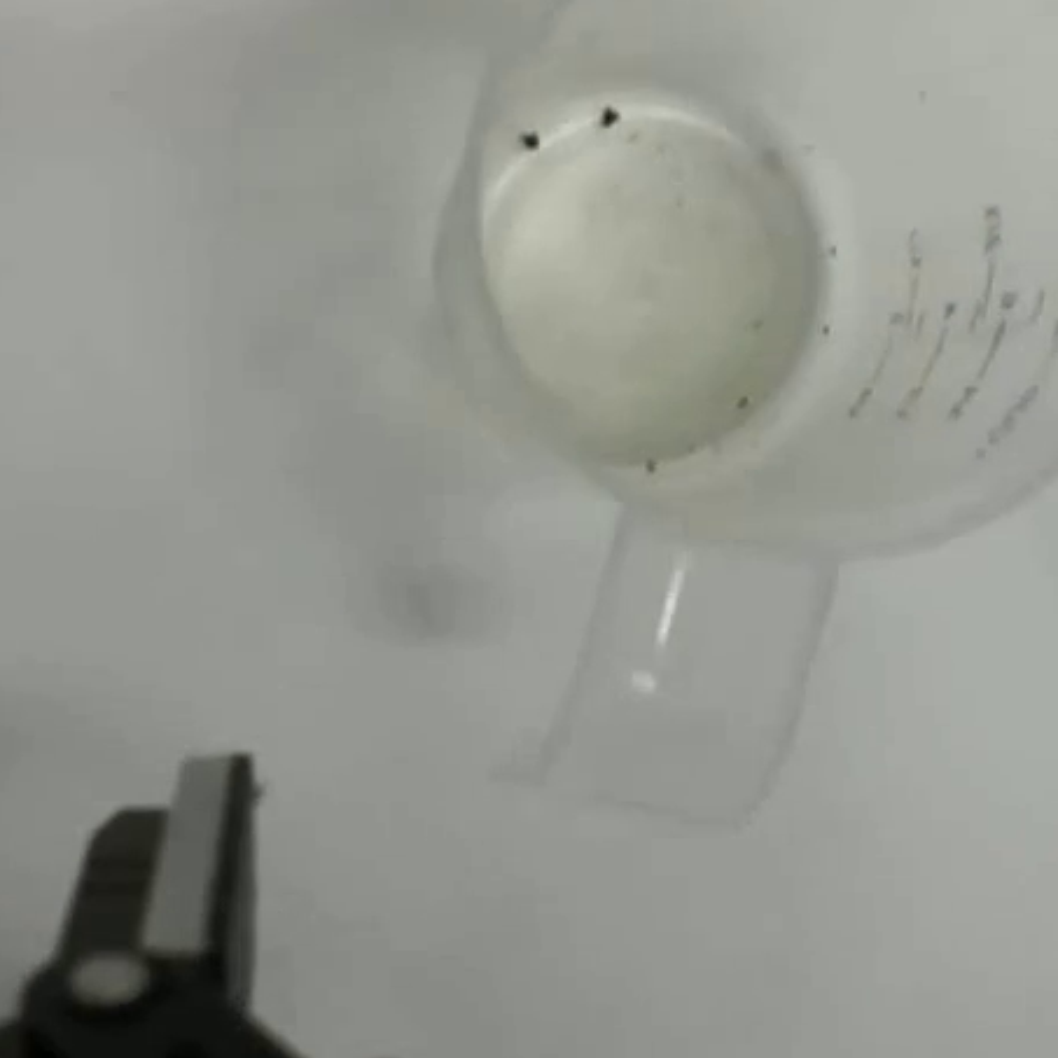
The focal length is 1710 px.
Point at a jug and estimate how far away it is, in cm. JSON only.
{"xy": [813, 239], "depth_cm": 29.2}
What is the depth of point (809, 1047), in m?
0.303
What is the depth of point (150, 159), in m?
0.284
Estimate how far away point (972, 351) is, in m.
0.295
